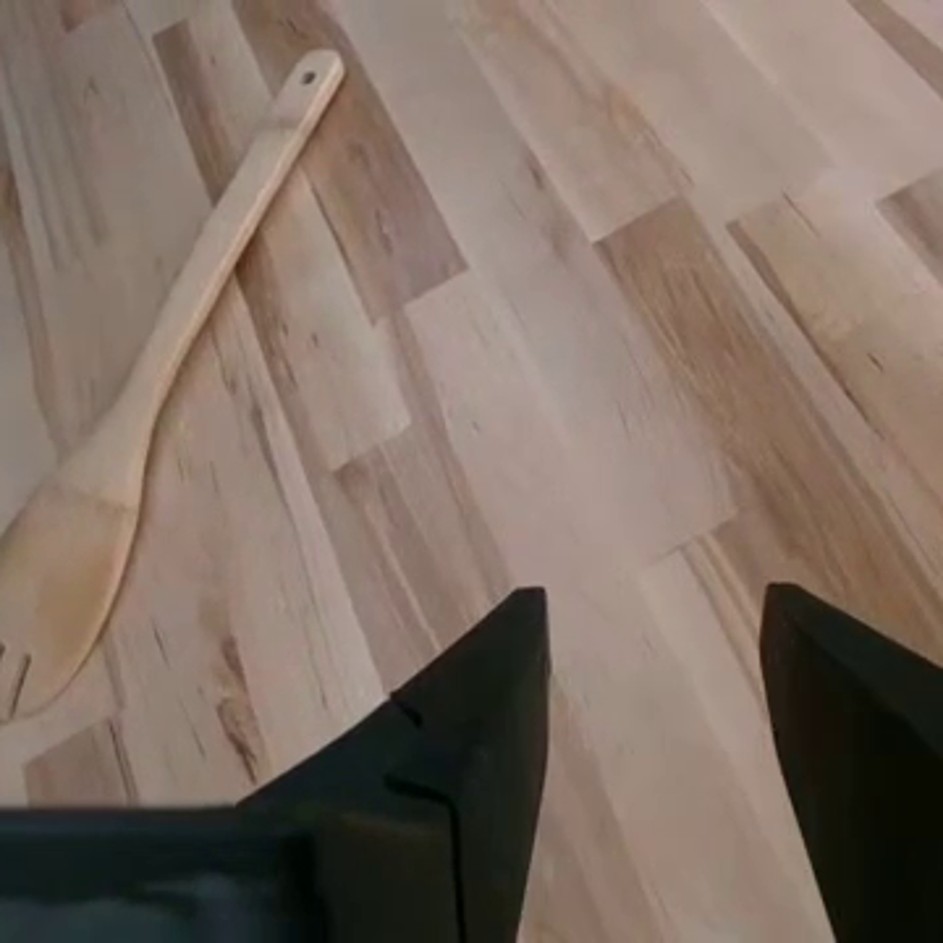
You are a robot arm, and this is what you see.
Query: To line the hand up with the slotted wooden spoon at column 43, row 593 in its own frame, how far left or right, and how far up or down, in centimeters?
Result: The gripper should go 21.3 cm to the left and 9.7 cm down.
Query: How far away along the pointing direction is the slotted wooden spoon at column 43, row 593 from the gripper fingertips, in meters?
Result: 0.178 m from the fingertips.
